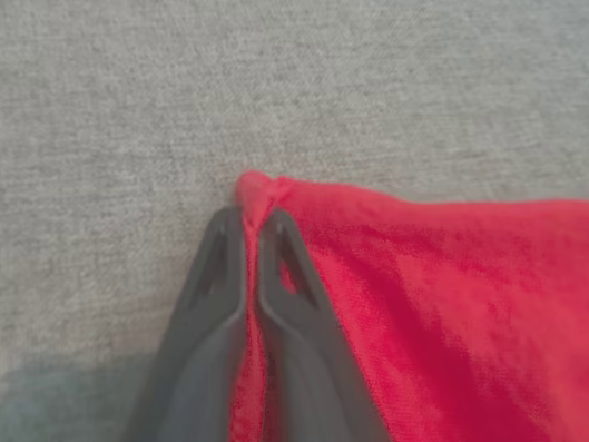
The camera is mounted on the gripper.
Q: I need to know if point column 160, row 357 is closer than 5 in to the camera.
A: Yes
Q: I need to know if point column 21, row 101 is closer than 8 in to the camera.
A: Yes
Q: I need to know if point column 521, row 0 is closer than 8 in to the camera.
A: Yes
